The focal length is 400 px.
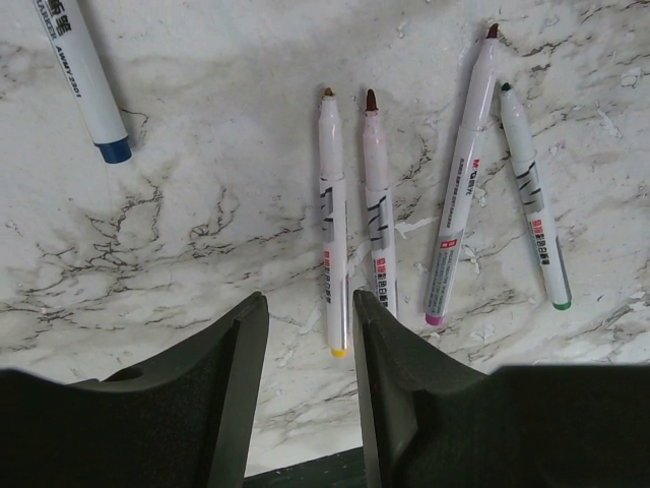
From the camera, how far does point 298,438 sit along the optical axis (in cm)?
26.1

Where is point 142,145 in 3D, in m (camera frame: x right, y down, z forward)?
(-0.064, -0.036, 0.137)

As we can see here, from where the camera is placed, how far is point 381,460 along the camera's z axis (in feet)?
0.26

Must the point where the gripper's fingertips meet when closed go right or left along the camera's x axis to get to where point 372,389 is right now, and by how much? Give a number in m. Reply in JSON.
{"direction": "right", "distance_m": 0.017}

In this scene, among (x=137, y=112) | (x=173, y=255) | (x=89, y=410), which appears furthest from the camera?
(x=173, y=255)

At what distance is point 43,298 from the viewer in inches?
6.58

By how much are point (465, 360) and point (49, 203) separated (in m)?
0.22

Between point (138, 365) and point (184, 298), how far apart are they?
0.330ft

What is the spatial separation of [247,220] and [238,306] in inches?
1.89

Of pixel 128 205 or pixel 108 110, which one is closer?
pixel 108 110

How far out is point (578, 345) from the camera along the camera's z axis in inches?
9.65

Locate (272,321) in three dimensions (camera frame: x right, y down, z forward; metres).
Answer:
(-0.027, 0.035, 0.194)

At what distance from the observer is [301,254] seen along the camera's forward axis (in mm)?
173

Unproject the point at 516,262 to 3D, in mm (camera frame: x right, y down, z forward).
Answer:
(93, 7, 195)

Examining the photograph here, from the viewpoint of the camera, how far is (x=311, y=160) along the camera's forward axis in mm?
149

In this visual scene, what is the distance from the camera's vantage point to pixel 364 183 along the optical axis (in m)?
0.16

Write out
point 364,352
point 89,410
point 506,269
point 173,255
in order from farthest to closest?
1. point 506,269
2. point 173,255
3. point 364,352
4. point 89,410

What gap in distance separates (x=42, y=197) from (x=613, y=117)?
220mm

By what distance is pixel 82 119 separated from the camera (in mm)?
129

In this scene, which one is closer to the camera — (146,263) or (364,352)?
(364,352)

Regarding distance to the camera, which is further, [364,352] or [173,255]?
[173,255]

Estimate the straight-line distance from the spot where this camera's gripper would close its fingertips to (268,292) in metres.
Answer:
0.04

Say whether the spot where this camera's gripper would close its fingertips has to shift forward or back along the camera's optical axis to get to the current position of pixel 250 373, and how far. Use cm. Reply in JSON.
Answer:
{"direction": "back", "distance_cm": 3.6}

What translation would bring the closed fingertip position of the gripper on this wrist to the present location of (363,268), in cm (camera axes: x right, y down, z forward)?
(2.3, -1.0, 3.4)

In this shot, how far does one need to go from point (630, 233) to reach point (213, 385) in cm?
21.1

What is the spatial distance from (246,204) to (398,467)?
111 mm

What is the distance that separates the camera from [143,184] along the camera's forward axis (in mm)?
145
